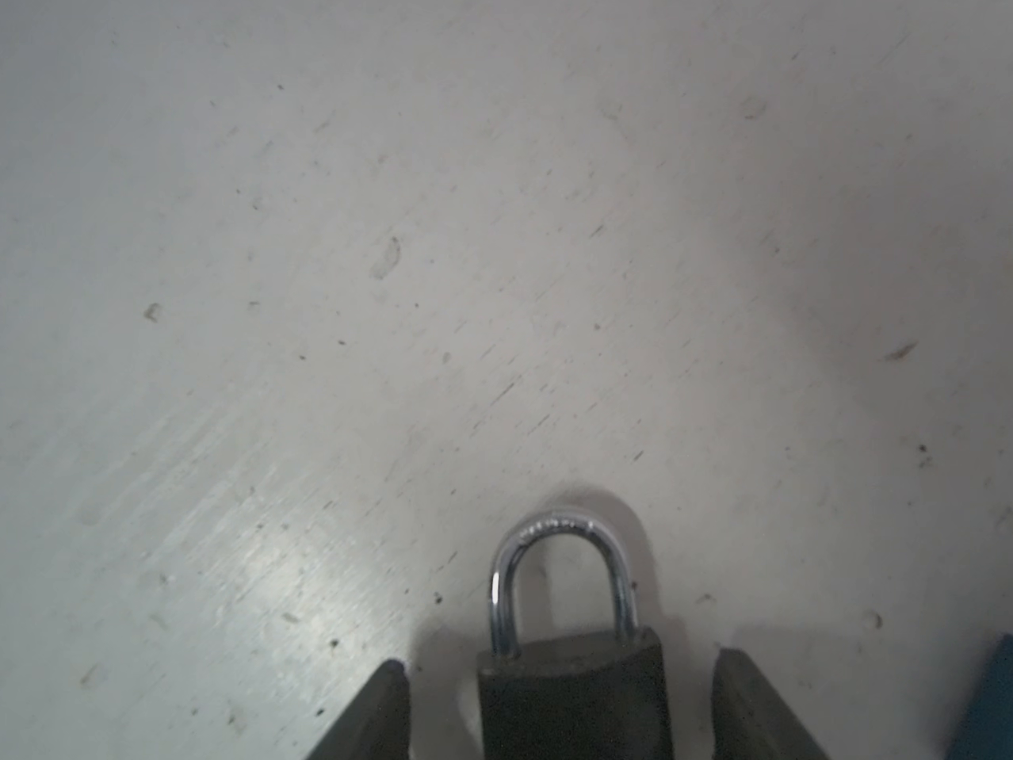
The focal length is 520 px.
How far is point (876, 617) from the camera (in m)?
0.096
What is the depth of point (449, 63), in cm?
10.7
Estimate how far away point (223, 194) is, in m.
0.106
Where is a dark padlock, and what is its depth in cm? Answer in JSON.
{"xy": [575, 693], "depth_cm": 8.8}
